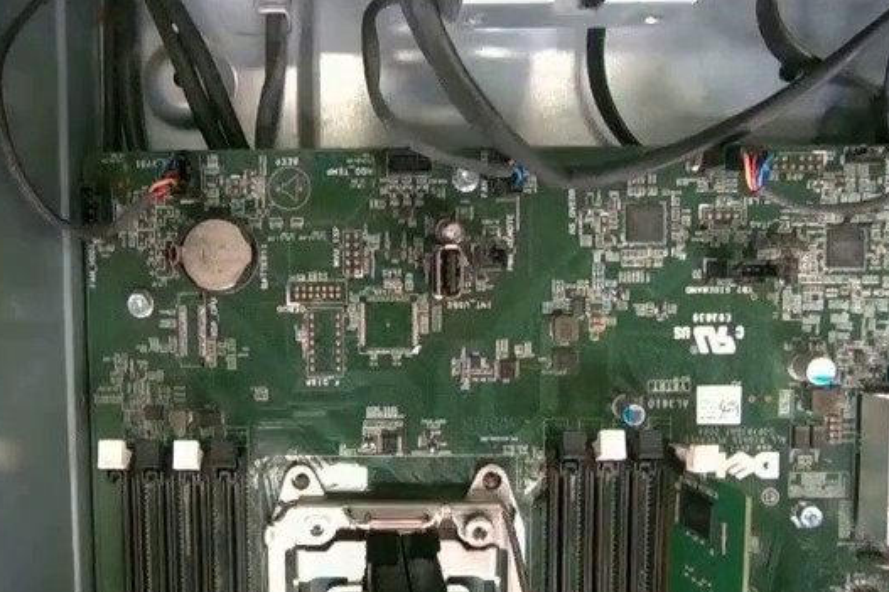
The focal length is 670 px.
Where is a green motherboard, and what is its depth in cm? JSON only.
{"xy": [410, 319], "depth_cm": 19.4}
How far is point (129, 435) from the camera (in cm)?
19.7
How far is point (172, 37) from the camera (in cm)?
19.8
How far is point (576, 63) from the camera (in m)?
0.201
